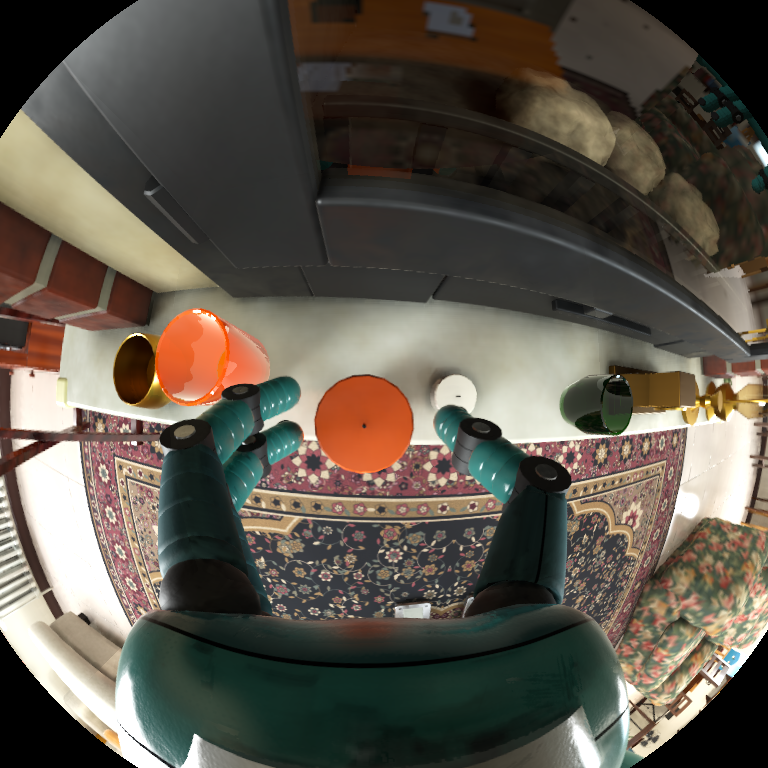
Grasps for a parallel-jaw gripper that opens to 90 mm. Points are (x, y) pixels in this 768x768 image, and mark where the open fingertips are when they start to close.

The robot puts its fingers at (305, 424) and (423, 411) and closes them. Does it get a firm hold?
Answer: Yes

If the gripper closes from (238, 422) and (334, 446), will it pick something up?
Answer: No

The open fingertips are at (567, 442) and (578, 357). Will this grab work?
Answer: No

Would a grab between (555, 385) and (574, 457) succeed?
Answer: No

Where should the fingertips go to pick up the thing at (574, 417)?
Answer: [[593, 444], [595, 364]]

